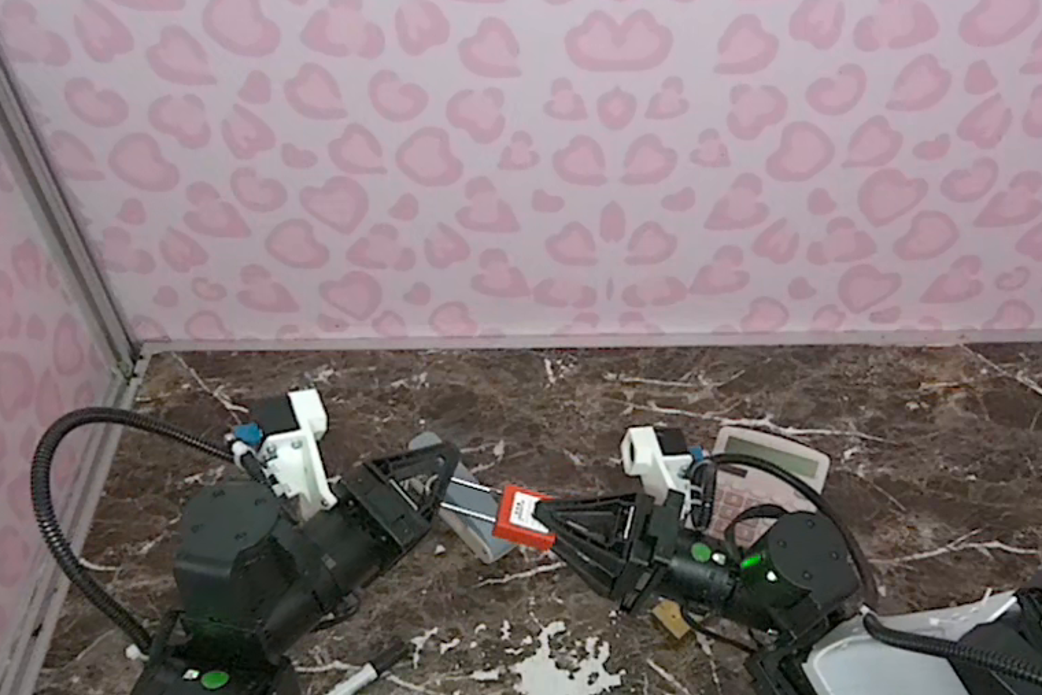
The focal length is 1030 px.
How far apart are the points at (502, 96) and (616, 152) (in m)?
0.134
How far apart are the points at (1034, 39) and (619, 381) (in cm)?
54.4
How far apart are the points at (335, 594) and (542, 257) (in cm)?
60.2
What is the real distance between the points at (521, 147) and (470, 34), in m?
0.131
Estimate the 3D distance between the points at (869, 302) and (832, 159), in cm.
21.6
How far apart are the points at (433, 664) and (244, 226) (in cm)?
53.2
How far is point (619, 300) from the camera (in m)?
1.229
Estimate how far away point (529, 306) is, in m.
1.225
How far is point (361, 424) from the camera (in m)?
1.156
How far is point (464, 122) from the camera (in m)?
1.043
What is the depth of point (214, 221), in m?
1.125
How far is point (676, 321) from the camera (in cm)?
125.5
